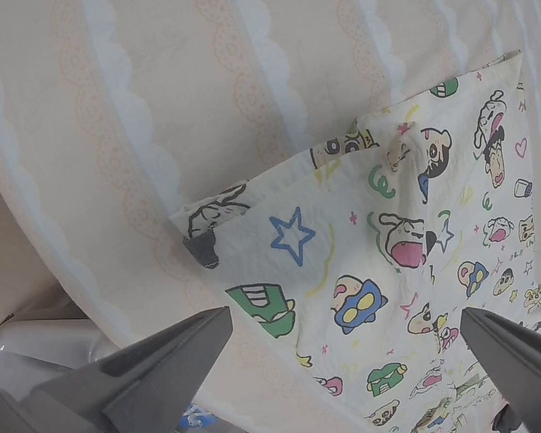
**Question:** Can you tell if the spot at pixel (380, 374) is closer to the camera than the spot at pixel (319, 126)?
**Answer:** no

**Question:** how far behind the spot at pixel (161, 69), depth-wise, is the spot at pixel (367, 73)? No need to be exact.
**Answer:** That's about 21 mm.

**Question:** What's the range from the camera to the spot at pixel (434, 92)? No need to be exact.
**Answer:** Somewhere near 140 mm.

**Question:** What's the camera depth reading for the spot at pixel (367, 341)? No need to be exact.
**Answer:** That's 184 mm.

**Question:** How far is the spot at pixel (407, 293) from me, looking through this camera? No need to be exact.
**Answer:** It's about 154 mm away.

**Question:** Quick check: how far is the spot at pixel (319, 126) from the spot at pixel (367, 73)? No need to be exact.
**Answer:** Around 49 mm, point to point.

